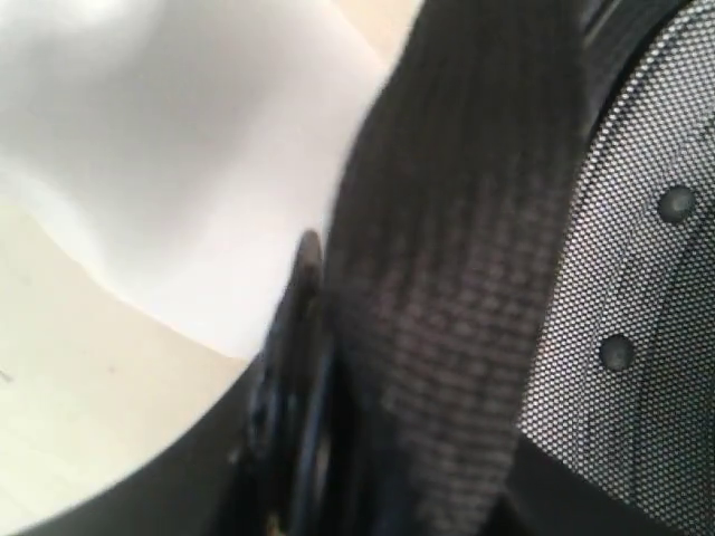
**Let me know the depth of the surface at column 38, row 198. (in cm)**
27.6 cm.

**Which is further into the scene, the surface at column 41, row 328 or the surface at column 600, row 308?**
The surface at column 41, row 328.

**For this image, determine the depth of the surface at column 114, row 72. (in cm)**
25.9 cm.

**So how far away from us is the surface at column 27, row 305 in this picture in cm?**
27.9 cm.

